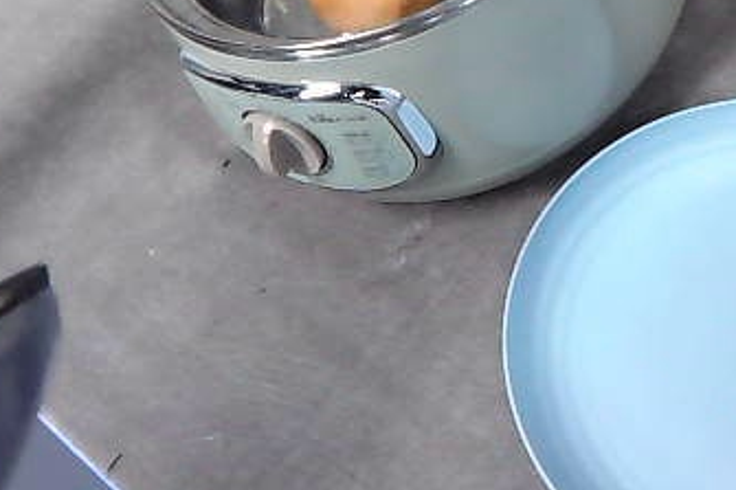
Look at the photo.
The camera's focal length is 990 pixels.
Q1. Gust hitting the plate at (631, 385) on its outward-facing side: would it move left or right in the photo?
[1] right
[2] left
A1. 2

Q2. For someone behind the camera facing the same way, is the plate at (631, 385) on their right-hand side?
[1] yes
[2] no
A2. 1

